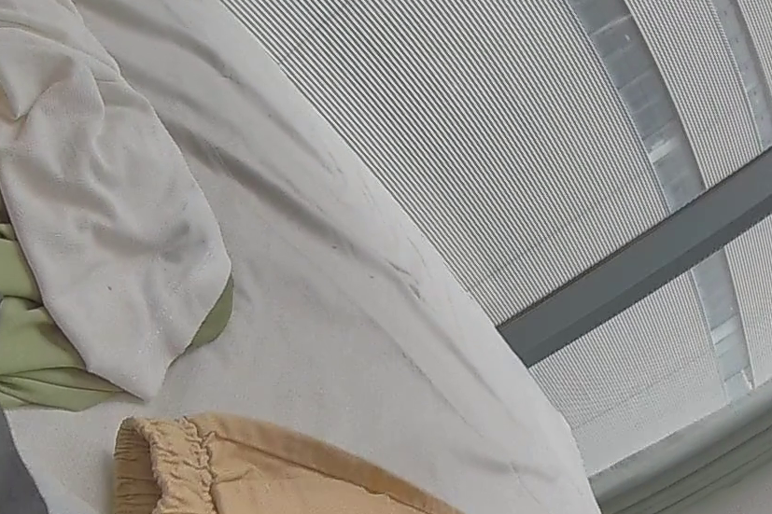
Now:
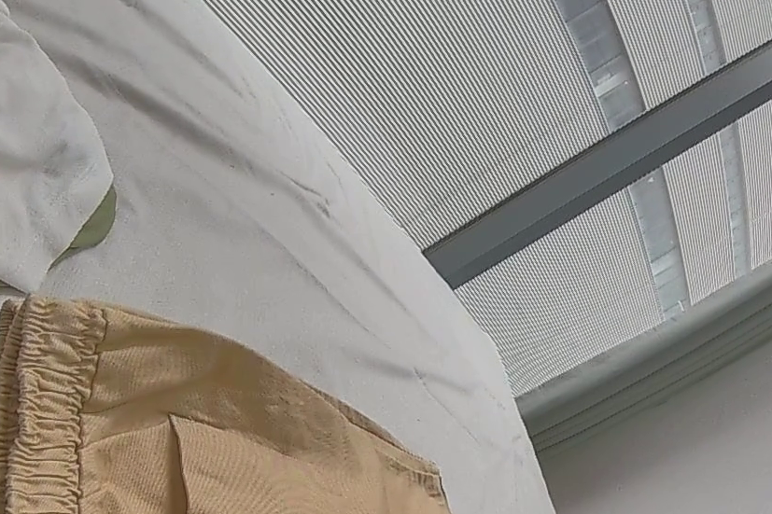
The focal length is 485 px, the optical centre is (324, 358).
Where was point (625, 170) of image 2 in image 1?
[694, 248]
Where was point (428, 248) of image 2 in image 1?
[501, 326]
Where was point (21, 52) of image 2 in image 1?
[137, 118]
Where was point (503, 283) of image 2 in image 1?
[569, 361]
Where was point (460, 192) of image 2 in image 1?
[535, 268]
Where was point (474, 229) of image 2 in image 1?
[543, 308]
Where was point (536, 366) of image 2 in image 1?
[603, 446]
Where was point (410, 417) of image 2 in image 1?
out of view
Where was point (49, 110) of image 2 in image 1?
[168, 186]
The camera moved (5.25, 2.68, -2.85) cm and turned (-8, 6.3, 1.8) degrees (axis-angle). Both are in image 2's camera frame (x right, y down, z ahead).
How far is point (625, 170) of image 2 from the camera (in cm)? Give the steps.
Same point in image 1: (694, 248)
Lens distortion: too large to triangulate
Depth by eye ≈ 119.9 cm
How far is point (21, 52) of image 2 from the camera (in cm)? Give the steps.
Same point in image 1: (137, 118)
Lens distortion: too large to triangulate
Depth by eye ≈ 23.1 cm
